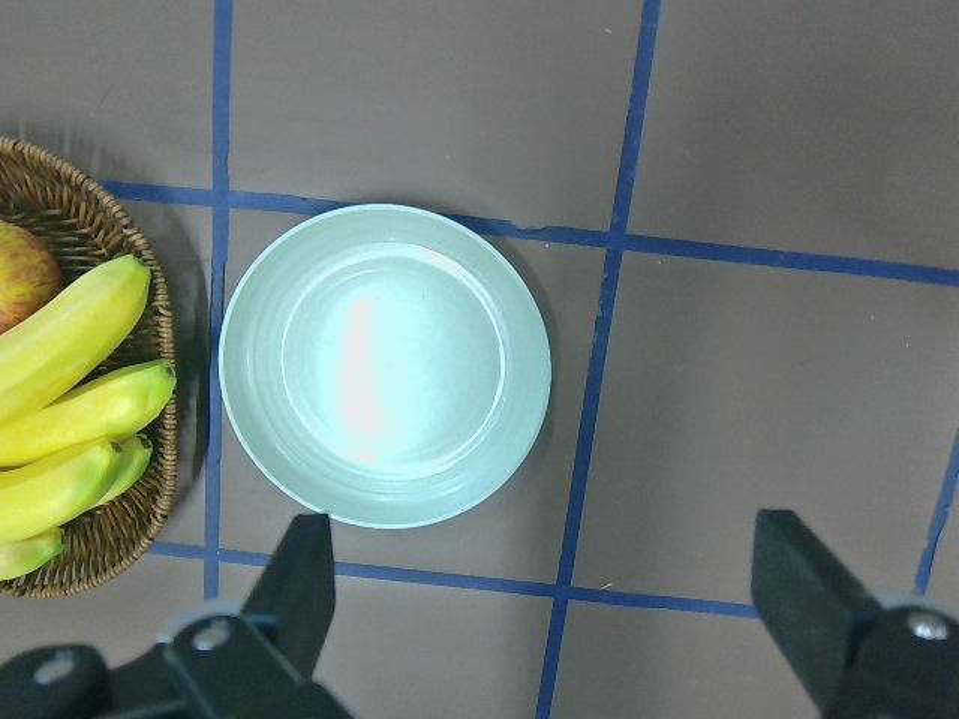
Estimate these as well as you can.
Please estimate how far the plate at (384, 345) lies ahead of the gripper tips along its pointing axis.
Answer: 27.4 cm
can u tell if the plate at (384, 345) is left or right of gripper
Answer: left
